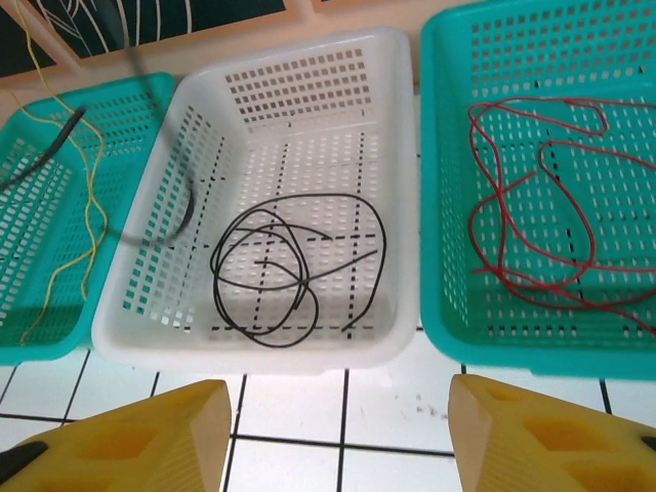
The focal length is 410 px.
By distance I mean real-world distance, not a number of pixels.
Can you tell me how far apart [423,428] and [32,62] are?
688mm

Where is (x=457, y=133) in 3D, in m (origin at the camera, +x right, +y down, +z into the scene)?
(0.139, -0.125, 0.433)

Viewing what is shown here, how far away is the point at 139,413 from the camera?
0.243ft

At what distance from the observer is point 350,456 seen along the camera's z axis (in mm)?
328

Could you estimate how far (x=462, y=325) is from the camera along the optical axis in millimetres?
307

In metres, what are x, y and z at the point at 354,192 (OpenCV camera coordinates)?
(0.029, -0.065, 0.451)

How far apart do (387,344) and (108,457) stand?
0.205m

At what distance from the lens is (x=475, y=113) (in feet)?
1.481

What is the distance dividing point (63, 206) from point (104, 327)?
341mm

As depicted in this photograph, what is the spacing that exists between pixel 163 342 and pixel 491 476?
1.139 ft

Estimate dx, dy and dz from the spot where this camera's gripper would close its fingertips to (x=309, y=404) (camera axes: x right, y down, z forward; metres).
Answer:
(-0.019, 0.102, 0.264)

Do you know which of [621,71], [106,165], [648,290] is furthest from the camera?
[106,165]

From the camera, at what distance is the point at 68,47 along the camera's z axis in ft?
1.777

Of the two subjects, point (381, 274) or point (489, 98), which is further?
point (489, 98)

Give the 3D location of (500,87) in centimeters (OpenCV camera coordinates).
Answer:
(19.0, -17.9, 44.1)

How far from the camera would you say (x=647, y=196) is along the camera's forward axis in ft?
1.168

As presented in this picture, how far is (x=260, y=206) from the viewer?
48.0cm

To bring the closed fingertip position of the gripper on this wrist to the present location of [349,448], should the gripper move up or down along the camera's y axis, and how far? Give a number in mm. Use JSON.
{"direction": "down", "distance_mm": 128}

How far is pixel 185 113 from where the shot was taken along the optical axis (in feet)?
1.492

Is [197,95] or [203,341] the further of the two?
[197,95]

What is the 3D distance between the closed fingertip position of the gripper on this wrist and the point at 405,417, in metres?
0.265

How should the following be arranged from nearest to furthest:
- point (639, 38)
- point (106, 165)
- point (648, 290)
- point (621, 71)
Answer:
point (648, 290), point (639, 38), point (621, 71), point (106, 165)

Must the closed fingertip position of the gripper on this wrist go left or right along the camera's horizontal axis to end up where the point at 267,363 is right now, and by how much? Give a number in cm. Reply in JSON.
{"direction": "left", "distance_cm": 4.3}

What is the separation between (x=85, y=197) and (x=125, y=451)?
2.000ft

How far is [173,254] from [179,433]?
364 mm

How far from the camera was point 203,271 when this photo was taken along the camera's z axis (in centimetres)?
43.7

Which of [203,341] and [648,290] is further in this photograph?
[203,341]
